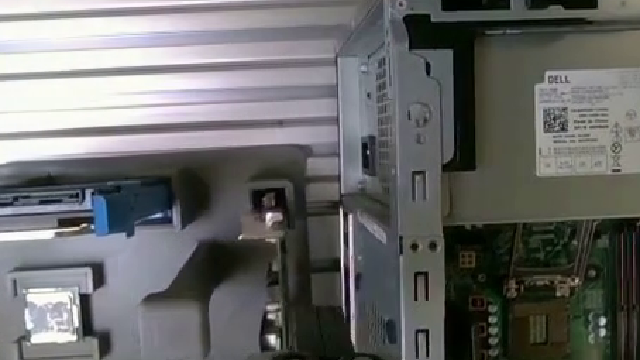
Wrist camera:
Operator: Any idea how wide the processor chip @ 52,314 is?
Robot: 36mm
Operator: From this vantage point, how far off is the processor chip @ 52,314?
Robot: 362mm
